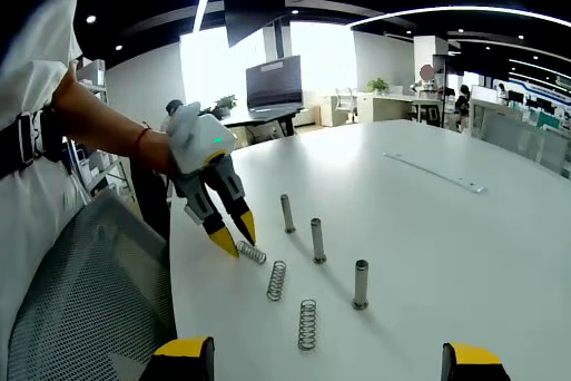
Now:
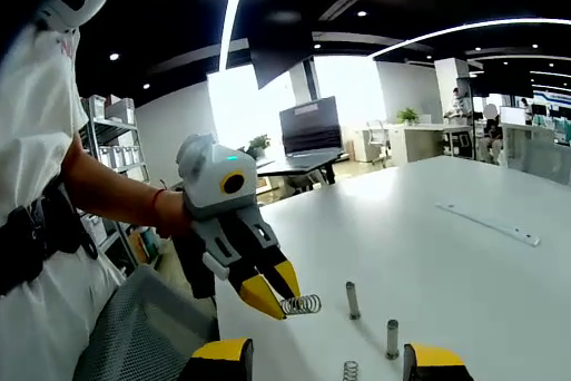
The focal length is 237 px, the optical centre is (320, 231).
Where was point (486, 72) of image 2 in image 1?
[464, 53]
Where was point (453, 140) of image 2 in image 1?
[421, 113]
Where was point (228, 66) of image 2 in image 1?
[202, 27]
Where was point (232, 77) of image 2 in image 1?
[205, 38]
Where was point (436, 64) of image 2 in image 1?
[415, 39]
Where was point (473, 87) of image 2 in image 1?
[449, 65]
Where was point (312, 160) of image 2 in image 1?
[272, 113]
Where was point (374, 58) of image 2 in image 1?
[352, 27]
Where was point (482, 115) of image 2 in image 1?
[454, 92]
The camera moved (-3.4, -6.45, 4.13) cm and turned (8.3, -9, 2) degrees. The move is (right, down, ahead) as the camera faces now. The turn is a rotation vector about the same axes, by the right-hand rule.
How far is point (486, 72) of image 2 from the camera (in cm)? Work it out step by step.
Same point in image 1: (464, 53)
Lens distortion: too large to triangulate
Depth ≈ 173.2 cm
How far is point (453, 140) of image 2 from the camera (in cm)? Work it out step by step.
Same point in image 1: (421, 113)
Lens distortion: too large to triangulate
Depth ≈ 353.3 cm
